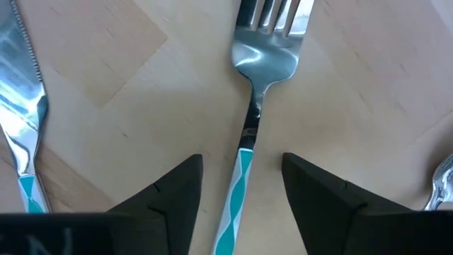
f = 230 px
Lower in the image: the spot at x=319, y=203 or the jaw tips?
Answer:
the spot at x=319, y=203
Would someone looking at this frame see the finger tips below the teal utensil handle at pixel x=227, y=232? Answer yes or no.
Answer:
no
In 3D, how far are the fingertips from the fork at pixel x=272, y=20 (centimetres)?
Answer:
about 6.4 cm
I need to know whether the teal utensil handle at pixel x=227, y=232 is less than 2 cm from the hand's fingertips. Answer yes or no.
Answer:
no
